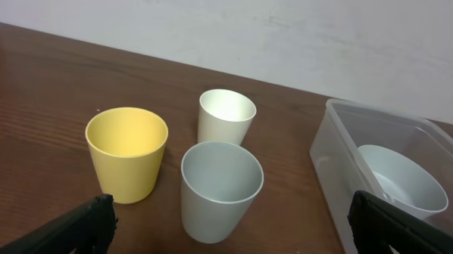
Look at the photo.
| the container @ (x=357, y=125) left/right from fingers (cm; positive means right) | 20 |
| gripper advance to level with the container @ (x=357, y=125) (cm) | 27 |
